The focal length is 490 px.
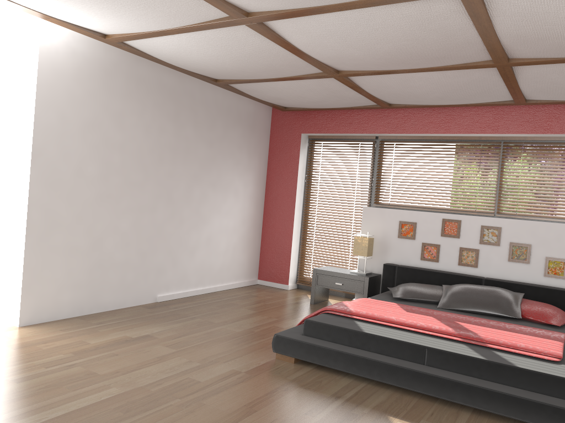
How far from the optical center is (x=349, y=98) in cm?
526

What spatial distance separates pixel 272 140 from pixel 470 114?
2601mm

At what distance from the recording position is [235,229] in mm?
6287

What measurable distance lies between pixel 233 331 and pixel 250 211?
2.45m

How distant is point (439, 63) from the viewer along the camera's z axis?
3813 millimetres

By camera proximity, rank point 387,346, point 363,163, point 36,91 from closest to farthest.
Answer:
point 387,346, point 36,91, point 363,163

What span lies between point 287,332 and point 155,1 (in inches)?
97.3

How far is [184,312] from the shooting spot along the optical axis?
487 cm

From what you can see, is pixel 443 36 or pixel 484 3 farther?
pixel 443 36

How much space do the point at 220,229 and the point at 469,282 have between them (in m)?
2.91

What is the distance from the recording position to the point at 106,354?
11.3 ft

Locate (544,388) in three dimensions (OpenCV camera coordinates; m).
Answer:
(1.54, 1.04, 2.87)

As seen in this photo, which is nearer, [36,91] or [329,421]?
[329,421]

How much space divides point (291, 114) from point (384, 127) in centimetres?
134

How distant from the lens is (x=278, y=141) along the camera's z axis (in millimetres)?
6704

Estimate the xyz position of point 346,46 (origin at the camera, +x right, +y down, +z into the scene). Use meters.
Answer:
(0.45, -1.18, 3.49)

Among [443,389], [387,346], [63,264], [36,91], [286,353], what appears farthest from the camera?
[63,264]

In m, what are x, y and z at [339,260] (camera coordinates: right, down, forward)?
(0.75, 0.65, 6.39)

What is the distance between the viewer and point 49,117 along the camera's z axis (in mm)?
3994

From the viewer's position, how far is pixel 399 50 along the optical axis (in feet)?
11.4

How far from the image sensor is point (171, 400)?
2.80 meters

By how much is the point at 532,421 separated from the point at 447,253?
277 cm
